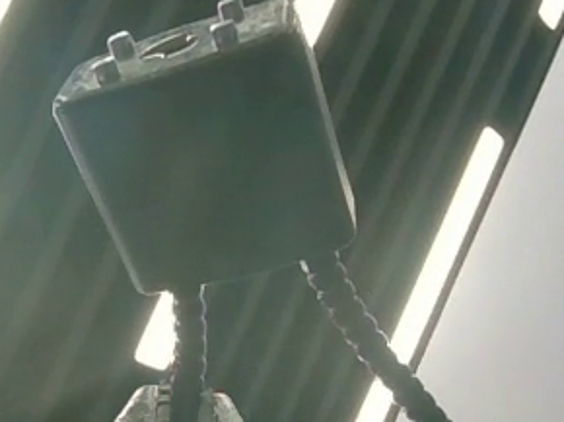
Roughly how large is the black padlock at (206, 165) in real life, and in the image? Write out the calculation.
Physical size ≈ 3.6 cm
Opposite edges: (168, 32), (239, 277)
Apparent size = √((239 − 168)² + (277 − 32)²) = 255 px
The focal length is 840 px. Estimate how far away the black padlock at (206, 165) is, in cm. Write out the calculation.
Distance from the camera = focal length × physical size / apparent size = 840 × 3.6 / 255 = 11.9 cm
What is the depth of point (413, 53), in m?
2.865
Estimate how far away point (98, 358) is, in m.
2.467
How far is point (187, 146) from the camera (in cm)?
11.4
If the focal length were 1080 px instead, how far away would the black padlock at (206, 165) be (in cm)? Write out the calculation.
Distance from the camera = focal length × physical size / apparent size = 1080 × 3.6 / 255 = 15.2 cm
